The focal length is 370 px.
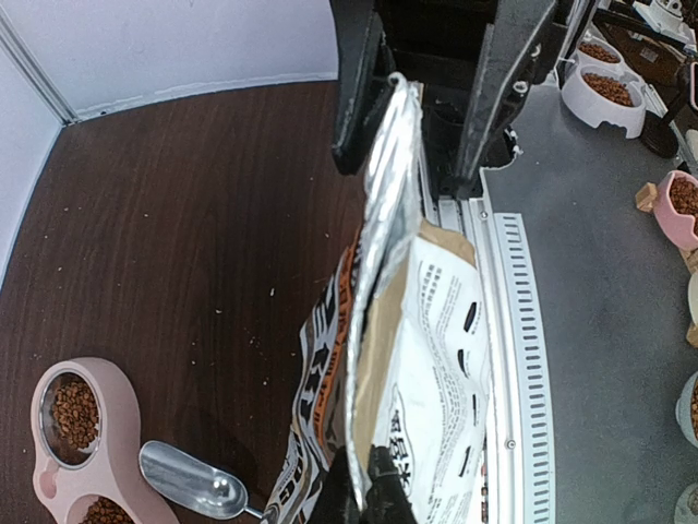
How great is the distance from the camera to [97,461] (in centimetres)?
29.2

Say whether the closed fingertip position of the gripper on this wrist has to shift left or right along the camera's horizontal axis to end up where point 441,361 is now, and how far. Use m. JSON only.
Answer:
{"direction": "right", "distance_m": 0.037}

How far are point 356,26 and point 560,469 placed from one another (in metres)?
0.436

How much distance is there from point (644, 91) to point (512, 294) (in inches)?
19.59

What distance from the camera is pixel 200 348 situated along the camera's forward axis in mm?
391

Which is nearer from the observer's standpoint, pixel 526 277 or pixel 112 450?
pixel 112 450

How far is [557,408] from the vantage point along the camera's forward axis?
352 mm

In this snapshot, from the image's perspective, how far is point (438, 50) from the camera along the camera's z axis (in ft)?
0.452

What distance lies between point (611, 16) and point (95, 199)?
4.155 feet

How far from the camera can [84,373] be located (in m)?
0.329

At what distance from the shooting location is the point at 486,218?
1.448 feet

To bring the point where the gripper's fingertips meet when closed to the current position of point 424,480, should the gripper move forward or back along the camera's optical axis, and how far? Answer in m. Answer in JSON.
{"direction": "forward", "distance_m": 0.036}

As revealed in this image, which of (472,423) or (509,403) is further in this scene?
(509,403)

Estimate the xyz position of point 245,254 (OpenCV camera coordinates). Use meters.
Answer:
(-0.137, -0.022, 0.434)

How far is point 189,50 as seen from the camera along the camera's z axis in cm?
52.6

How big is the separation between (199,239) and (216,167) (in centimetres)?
11.7

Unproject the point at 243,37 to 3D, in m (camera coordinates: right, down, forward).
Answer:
(-0.196, -0.402, 0.520)

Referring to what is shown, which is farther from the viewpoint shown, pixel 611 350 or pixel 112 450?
pixel 611 350

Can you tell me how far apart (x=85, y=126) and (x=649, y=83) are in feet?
3.962

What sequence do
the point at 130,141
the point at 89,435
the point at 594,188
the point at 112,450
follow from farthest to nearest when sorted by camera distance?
the point at 130,141 → the point at 594,188 → the point at 89,435 → the point at 112,450

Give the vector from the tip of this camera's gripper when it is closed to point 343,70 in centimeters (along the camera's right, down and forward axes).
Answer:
(-0.6, -11.9, 1.5)

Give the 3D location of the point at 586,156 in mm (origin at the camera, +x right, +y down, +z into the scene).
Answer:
(357, -183, 481)

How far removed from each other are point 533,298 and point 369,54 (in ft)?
1.226

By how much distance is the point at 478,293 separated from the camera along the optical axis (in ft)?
0.666

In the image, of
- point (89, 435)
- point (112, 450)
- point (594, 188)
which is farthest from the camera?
point (594, 188)

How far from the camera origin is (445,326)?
188 millimetres

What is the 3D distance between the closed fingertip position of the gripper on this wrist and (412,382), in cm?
5.0
